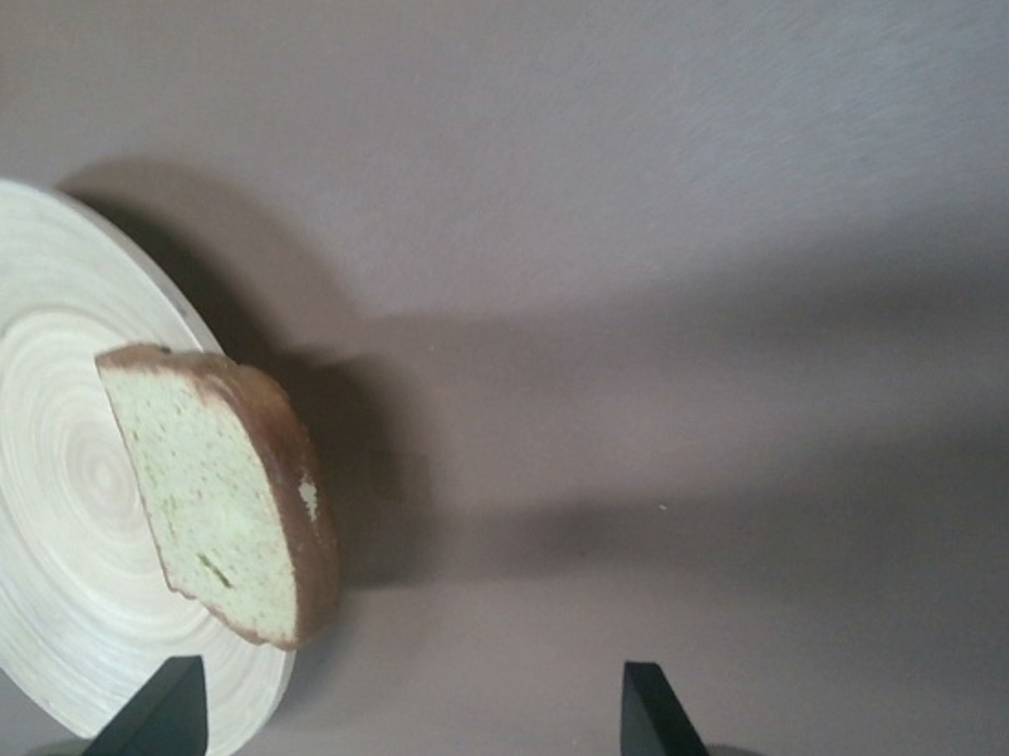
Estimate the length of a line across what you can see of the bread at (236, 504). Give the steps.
True size: about 11.5 cm
Endpoints: (187, 353), (284, 650)
Size in the image = sqrt((284 - 187)^2 + (650 - 353)^2) = 312 px
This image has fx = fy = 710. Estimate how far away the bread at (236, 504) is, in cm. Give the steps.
Distance = focal length * true size / size in the image = 710 * 11.5 / 312 = 26.2 cm
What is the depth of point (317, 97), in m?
0.261
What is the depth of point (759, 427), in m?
0.223
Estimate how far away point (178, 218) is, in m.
0.309
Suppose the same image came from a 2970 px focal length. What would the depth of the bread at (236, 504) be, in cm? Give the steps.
Distance = focal length * true size / size in the image = 2970 * 11.5 / 312 = 109.5 cm
